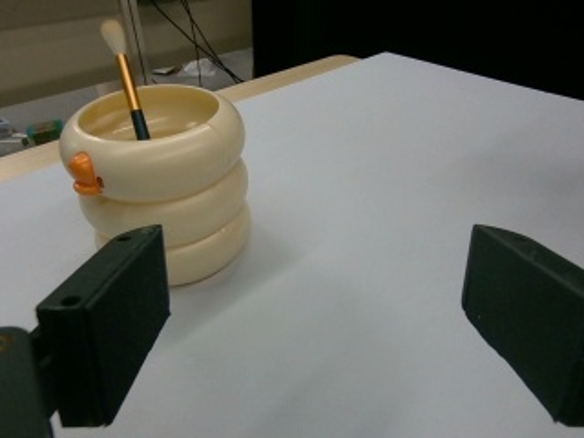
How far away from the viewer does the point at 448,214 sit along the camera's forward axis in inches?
12.35

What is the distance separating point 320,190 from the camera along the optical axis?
33.8cm

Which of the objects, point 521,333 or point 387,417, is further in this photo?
point 387,417

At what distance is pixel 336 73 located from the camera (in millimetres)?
575

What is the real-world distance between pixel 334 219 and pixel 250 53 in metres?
1.764

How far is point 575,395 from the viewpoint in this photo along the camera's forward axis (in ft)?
0.224

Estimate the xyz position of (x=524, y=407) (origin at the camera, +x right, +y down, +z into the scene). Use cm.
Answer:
(11.3, 9.2, 19.2)

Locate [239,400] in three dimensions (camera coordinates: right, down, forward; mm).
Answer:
(-26, 89, 193)

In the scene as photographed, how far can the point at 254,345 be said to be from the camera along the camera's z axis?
21.8 centimetres

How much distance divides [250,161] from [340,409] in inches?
9.63

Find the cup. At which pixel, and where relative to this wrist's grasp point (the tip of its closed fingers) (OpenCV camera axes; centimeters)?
(163, 183), offset (-7.2, -2.5, 8.4)

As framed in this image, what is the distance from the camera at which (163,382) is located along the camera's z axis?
200mm

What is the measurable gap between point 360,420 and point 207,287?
0.120 m

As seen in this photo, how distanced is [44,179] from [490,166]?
0.407 meters

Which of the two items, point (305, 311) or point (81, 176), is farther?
point (305, 311)

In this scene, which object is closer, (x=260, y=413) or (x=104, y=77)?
(x=260, y=413)

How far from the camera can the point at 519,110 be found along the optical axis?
47.5 cm

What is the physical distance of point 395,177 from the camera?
35.5cm
